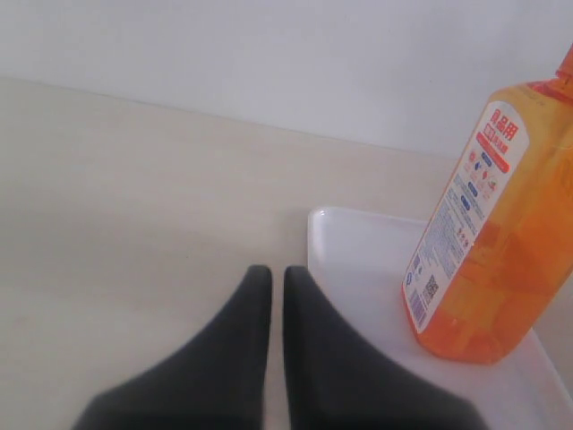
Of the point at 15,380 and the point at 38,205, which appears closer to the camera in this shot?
the point at 15,380

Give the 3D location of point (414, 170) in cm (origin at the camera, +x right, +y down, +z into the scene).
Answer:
(18.7, -3.5, 63.9)

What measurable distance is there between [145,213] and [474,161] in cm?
30.3

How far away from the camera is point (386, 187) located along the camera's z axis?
22.81 inches

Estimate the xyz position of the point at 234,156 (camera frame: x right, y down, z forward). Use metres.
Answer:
(-0.066, -0.051, 0.578)

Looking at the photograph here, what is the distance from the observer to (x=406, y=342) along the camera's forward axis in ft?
1.168

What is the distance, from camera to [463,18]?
584 millimetres

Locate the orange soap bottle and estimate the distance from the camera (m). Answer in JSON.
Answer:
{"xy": [501, 243], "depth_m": 0.288}

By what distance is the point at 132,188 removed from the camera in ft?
1.551

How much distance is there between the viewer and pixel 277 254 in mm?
423

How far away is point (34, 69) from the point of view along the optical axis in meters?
0.643

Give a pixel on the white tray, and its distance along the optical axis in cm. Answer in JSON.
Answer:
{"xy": [358, 260], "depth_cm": 43.6}

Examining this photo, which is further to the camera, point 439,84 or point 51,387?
point 439,84

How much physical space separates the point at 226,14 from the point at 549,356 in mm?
529

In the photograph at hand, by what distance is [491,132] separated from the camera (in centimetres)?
29.7

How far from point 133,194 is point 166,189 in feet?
0.114

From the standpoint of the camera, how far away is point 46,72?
0.645m

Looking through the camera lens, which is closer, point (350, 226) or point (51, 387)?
point (51, 387)

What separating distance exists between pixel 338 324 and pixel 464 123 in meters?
0.640
